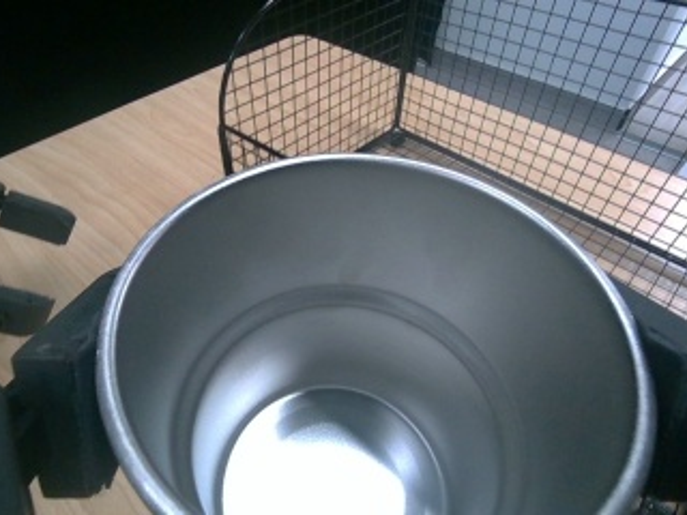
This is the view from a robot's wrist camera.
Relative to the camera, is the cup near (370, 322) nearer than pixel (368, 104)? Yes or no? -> Yes.
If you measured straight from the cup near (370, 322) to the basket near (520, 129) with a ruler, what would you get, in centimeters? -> 44.3 cm.
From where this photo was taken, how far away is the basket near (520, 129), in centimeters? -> 49.2 cm.
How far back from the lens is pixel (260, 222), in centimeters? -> 9.3 cm.
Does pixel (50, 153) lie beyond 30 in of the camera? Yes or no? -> No.
